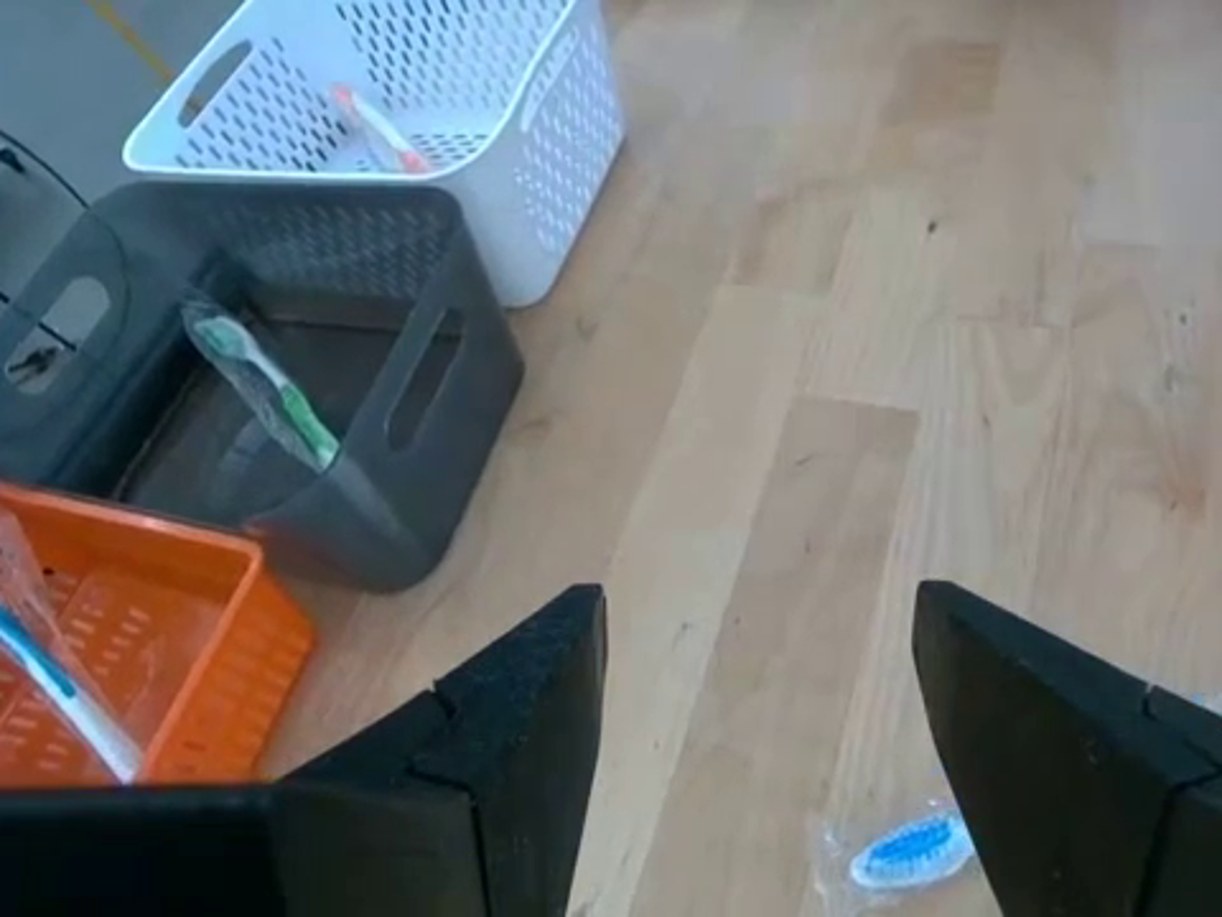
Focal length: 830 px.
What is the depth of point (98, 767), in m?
0.300
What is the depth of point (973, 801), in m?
0.089
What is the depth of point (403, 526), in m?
0.289
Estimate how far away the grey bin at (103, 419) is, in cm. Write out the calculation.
Real size ≈ 20.7 cm
Opposite edges: (36, 273), (500, 426)
Size in pixels = √((500 − 36)² + (426 − 273)²) = 489 px
Depth = focal length × real size / size in pixels = 830 × 20.7 / 489 = 35.1 cm
